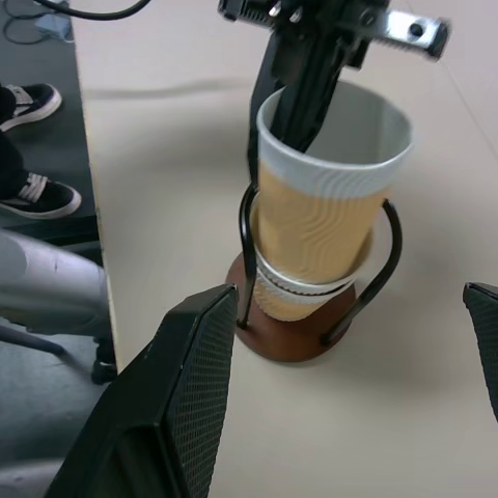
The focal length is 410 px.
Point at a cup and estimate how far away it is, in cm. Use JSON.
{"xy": [321, 196], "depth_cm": 16.6}
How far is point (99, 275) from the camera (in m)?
0.499
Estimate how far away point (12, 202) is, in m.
1.012
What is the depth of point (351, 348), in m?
0.314
